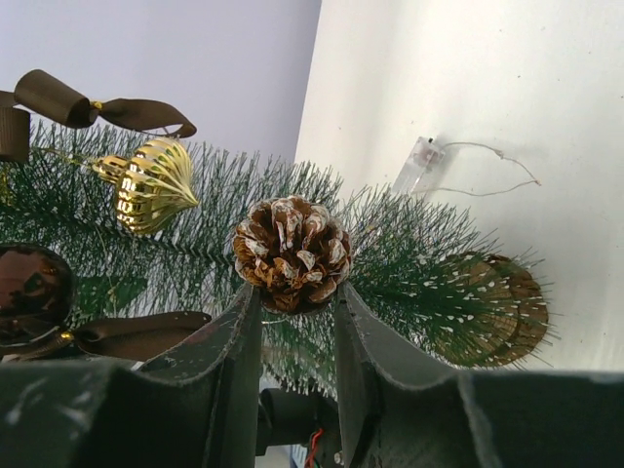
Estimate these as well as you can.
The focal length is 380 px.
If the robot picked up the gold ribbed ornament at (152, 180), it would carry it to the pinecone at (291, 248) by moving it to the right in the frame.
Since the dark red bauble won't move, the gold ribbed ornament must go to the left in the image to meet it.
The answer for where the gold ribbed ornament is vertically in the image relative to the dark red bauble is up.
